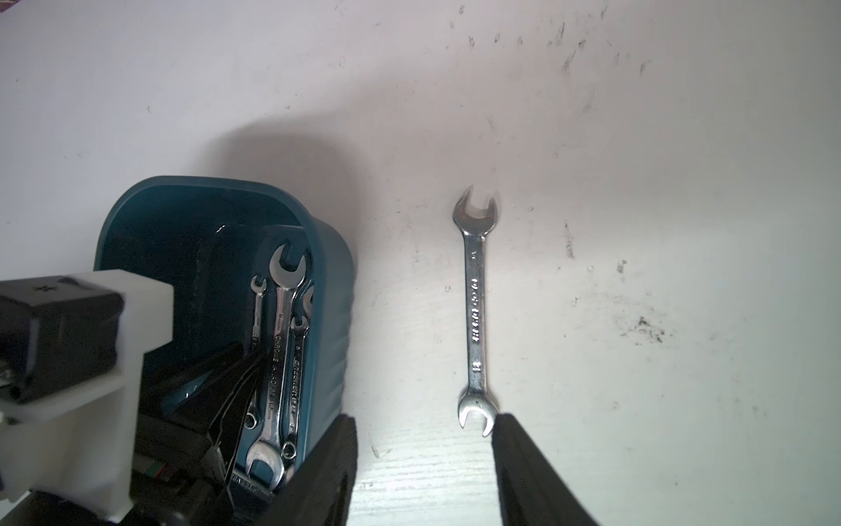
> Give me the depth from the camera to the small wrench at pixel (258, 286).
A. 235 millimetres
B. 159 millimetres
A. 235 millimetres
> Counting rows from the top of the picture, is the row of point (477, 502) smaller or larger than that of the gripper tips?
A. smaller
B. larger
B. larger
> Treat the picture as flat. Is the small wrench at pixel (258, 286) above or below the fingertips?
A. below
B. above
B. above
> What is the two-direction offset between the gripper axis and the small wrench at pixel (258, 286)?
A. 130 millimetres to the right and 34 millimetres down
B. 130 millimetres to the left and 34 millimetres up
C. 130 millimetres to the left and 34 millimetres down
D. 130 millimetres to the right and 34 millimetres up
C. 130 millimetres to the left and 34 millimetres down
